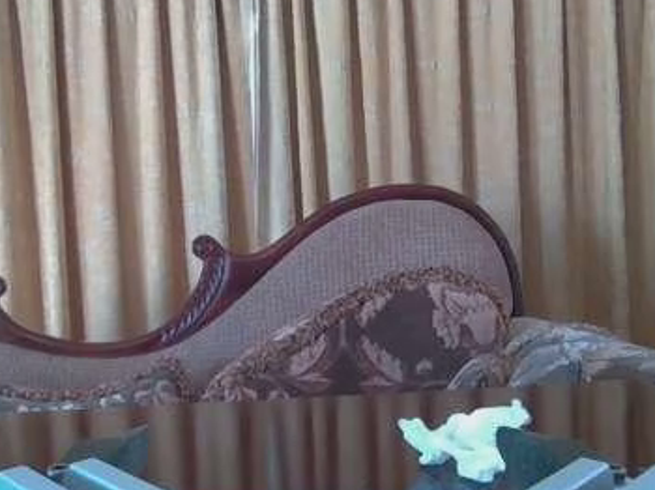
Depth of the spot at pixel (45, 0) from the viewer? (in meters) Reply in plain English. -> The spot at pixel (45, 0) lies at roughly 2.31 metres from the camera.
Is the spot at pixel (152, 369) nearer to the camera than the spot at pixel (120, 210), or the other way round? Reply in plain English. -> Comparing the spot at pixel (120, 210) and the spot at pixel (152, 369), the smaller distance from the camera belongs to the spot at pixel (152, 369).
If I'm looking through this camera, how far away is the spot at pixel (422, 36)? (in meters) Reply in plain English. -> The camera is separated from the spot at pixel (422, 36) by 2.48 metres.
